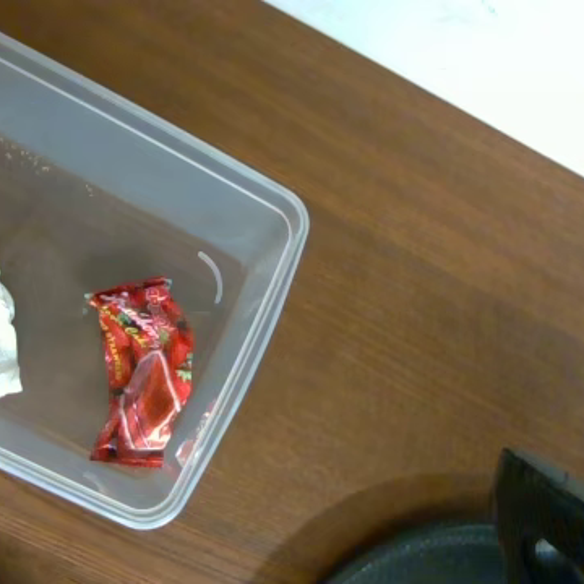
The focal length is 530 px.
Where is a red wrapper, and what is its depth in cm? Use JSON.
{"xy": [146, 333], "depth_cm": 32.1}
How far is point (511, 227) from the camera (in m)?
0.436
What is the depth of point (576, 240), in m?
0.447
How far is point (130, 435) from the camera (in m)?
0.303
